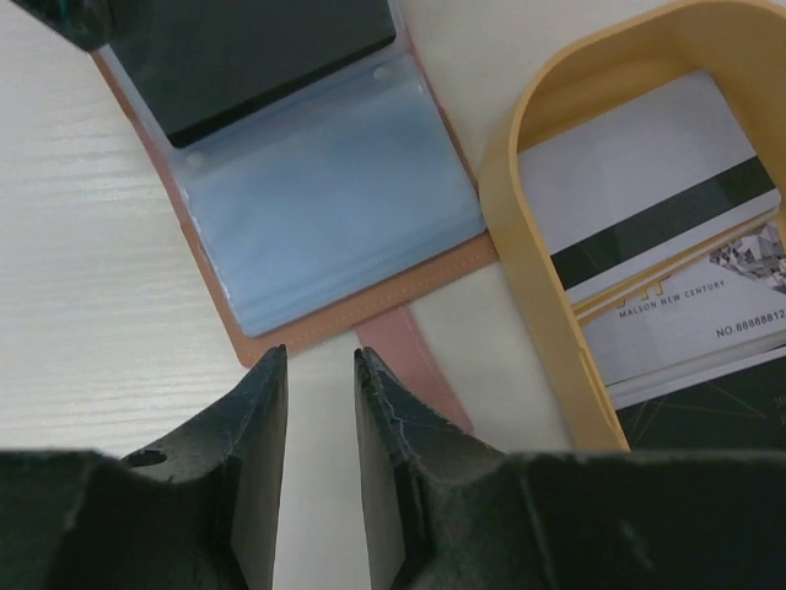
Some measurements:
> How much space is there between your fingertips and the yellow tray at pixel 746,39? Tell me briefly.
0.165 m in a straight line.
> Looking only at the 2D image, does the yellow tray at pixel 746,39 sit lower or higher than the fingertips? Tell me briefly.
The yellow tray at pixel 746,39 is higher in the 2D image.
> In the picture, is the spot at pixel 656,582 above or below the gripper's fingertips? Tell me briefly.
The spot at pixel 656,582 appears below the gripper's fingertips in the picture.
